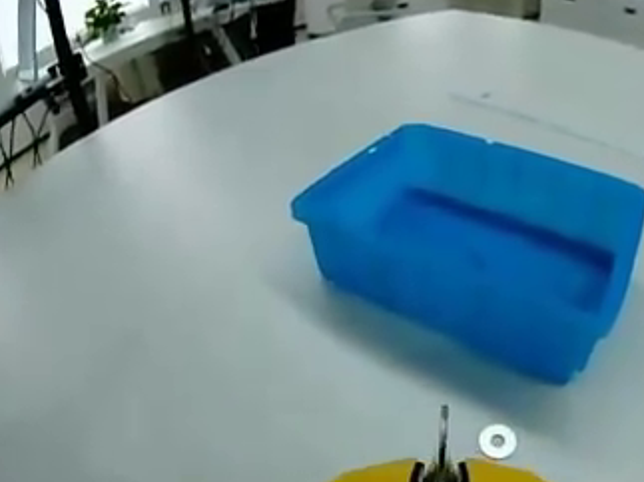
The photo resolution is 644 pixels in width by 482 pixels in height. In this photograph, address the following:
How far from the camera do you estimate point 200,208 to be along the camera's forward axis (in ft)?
1.127

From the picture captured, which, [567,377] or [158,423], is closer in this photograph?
[567,377]

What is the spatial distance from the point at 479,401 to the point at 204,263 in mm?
198

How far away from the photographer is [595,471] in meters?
0.128

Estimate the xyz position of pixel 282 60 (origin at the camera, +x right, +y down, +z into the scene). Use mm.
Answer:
(-83, -311, 690)

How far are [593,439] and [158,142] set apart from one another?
52.0 centimetres

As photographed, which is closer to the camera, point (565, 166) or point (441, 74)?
point (565, 166)

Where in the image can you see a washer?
(495, 441)

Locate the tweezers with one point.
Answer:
[441,445]

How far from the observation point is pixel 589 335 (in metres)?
0.133

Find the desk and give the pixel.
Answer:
(154, 325)

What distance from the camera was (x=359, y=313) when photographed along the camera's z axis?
225 millimetres

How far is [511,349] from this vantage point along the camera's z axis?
17.1 centimetres

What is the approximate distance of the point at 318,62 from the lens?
642 millimetres

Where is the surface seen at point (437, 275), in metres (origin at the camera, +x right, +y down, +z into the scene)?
(0.050, 0.015, 0.177)

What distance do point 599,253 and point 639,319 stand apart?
0.052 metres

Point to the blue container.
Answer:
(471, 236)

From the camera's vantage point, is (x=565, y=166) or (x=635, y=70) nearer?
(x=565, y=166)

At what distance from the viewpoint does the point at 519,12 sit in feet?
9.717

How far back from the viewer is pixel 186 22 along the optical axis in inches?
60.71

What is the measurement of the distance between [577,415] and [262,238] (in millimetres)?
225
